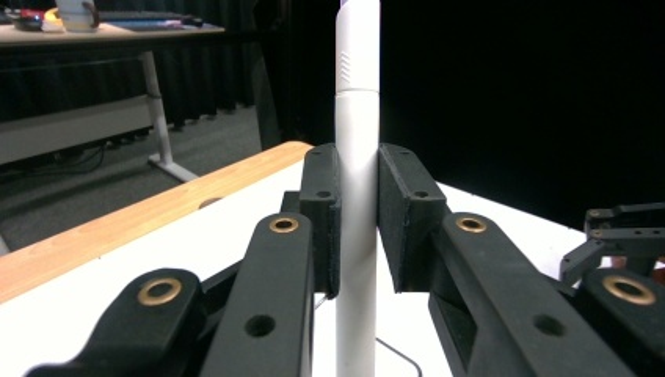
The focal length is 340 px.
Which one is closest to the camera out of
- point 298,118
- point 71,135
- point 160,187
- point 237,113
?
point 298,118

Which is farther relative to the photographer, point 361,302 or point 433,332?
point 433,332

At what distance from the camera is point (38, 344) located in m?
0.256

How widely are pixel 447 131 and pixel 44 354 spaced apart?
647 millimetres

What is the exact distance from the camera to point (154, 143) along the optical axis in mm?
2040

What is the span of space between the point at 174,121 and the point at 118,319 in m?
2.359

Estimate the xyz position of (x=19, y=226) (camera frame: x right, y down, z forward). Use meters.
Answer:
(-1.210, 0.152, 1.310)

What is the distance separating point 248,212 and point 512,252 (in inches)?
15.24

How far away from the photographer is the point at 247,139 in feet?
7.083

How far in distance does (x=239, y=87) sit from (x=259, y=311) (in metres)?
2.629

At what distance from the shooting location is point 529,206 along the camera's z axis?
0.596 meters

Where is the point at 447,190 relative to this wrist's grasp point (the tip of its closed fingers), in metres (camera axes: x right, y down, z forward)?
(0.162, -0.002, 0.390)

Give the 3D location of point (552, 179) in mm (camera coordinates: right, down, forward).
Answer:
(369, -13, 561)

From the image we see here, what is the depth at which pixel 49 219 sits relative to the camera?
1.357 m

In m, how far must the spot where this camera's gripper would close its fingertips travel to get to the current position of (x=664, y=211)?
0.257

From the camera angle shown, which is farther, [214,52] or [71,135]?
[214,52]

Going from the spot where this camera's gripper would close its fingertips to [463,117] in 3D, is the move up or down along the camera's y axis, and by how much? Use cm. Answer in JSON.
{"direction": "up", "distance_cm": 13.9}

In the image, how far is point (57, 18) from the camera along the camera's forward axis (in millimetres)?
1087

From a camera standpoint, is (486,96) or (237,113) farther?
(237,113)

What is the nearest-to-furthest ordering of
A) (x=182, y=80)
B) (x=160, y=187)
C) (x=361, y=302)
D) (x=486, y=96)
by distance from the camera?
(x=361, y=302) < (x=486, y=96) < (x=160, y=187) < (x=182, y=80)

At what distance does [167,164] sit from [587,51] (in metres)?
1.713

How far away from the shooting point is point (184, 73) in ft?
6.829

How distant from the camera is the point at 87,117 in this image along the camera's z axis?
1.431 metres

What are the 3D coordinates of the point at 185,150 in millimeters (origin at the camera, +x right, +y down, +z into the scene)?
(-845, -220, 1973)

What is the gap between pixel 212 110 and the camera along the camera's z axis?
2.361 m

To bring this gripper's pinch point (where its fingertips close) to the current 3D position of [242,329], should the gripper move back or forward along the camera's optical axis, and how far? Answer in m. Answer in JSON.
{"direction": "back", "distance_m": 0.064}

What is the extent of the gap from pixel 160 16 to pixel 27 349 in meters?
1.453
